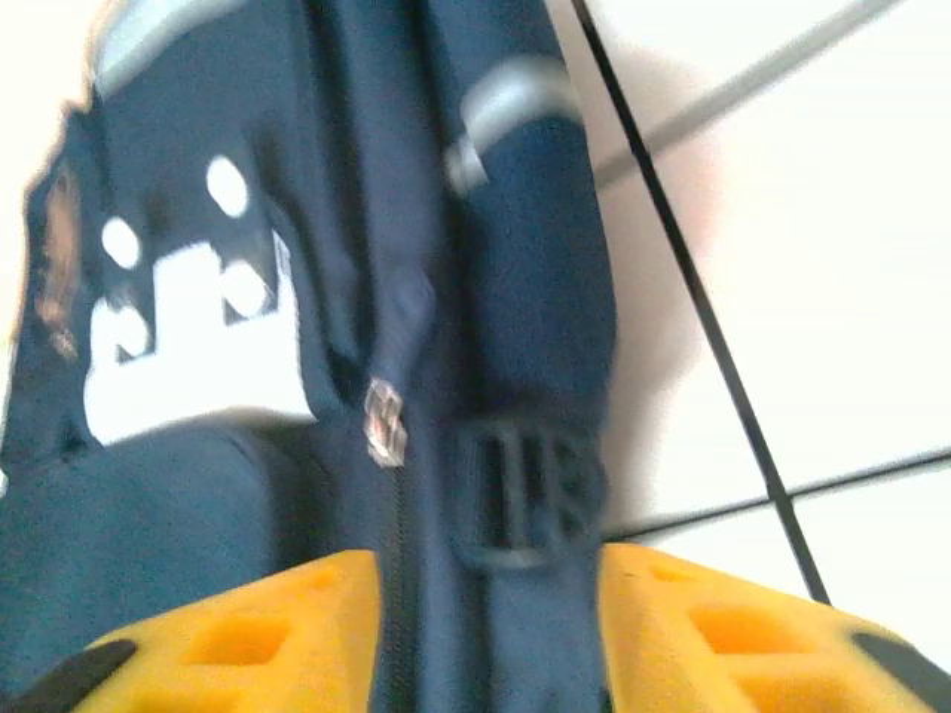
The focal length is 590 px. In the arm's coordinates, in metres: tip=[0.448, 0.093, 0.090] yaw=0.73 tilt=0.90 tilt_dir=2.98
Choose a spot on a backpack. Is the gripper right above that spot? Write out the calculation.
Backpack: pixel (318, 323)
Spot straight below the gripper: (672, 537)
Offset right in the picture ≈ -0.073 m
Offset up in the picture ≈ 0.059 m
Picture right, in the arm's axes = (cos(yaw), sin(yaw)) = (cos(0.73), sin(0.73)) = (0.745, 0.667)
Picture up, in the arm's axes = (-sin(yaw), cos(yaw)) = (-0.667, 0.745)
Move = offset right × picture right + offset up × picture up = -0.073 × (0.745, 0.667) + 0.059 × (-0.667, 0.745) = (-0.094, -0.005) m
Goal = tip + move = (0.448, 0.093) + (-0.094, -0.005) = (0.354, 0.088) m
Length of the move = √((-0.094)² + (-0.005)²) = 0.094 m
Lined up (within 0.02 m)? 0.094 ≥ 0.02, so no
